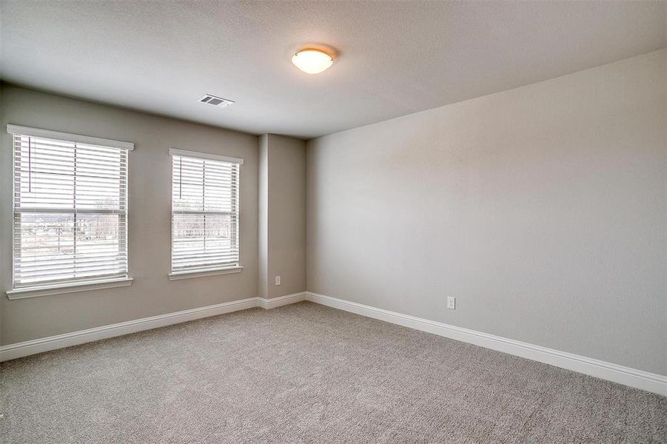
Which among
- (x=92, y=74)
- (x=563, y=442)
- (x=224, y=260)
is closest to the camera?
(x=563, y=442)

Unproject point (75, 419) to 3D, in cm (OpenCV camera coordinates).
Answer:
(-163, 125, 211)

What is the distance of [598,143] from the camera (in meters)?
2.69

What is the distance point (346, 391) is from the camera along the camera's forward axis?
97.0 inches

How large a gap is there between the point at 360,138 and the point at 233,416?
3499 millimetres

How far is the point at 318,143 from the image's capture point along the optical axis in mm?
5047

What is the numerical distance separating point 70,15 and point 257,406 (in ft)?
8.93

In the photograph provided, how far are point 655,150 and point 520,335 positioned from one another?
1.81 meters

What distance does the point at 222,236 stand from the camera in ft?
15.0

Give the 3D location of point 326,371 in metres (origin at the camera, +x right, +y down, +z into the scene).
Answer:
(-0.06, 1.25, 2.79)

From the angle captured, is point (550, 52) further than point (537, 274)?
No

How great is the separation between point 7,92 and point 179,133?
1.52m

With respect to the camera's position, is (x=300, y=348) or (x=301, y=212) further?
(x=301, y=212)

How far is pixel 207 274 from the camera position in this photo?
14.4 feet

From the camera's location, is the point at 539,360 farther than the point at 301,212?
No

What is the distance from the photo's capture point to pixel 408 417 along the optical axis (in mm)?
2141

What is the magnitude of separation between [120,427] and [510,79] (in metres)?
3.88

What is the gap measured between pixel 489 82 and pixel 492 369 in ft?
8.17

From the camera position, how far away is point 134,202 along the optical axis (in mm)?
3750

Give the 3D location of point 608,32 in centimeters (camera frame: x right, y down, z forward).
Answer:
(181, -125, 220)

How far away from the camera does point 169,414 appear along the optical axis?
216cm

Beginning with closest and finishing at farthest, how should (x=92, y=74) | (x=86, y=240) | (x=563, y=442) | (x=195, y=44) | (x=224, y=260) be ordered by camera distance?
(x=563, y=442)
(x=195, y=44)
(x=92, y=74)
(x=86, y=240)
(x=224, y=260)

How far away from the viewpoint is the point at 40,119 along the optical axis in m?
3.16
